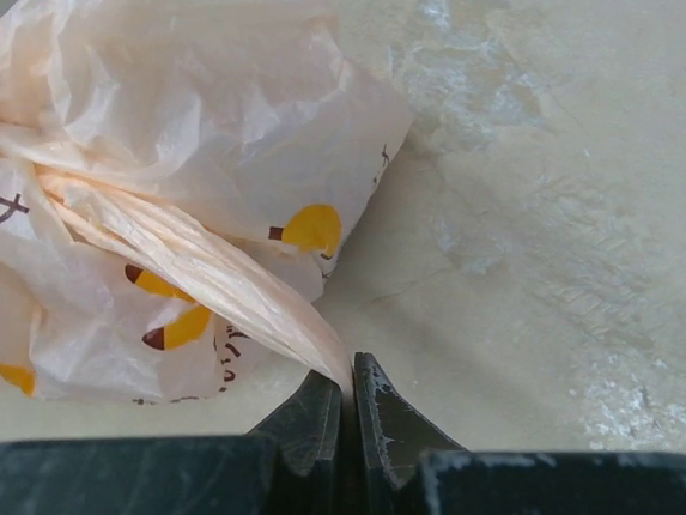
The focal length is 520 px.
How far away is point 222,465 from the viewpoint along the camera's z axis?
0.109 feet

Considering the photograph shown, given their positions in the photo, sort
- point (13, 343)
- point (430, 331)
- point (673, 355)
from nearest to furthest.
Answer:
point (13, 343) < point (673, 355) < point (430, 331)

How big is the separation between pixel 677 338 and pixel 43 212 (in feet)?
0.853

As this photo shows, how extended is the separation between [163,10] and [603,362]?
0.233 m

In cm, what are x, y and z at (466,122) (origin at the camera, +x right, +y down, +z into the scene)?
(6.8, -7.4, 28.6)

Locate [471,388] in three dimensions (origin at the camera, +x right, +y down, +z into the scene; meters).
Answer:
(0.066, 0.067, 0.263)

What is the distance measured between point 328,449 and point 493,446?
0.201 meters

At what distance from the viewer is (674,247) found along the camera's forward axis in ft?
0.781

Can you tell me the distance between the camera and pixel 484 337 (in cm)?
26.5

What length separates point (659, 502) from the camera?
3.1 centimetres

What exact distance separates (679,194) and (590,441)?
12.4 centimetres

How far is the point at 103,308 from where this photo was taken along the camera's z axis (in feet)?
0.556

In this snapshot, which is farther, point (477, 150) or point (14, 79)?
point (477, 150)

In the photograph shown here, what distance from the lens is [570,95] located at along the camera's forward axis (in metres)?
0.268

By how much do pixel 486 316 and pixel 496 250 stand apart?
0.035 metres

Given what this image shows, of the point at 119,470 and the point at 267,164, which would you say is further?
the point at 267,164

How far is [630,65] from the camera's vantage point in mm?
259

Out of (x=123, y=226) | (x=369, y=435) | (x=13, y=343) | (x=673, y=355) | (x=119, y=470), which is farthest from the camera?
(x=673, y=355)

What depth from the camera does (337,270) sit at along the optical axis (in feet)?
0.989

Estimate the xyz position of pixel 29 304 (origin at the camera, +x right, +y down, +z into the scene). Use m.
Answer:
(-0.104, 0.016, 0.174)

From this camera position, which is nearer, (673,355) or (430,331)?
(673,355)

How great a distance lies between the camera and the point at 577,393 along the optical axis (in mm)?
244
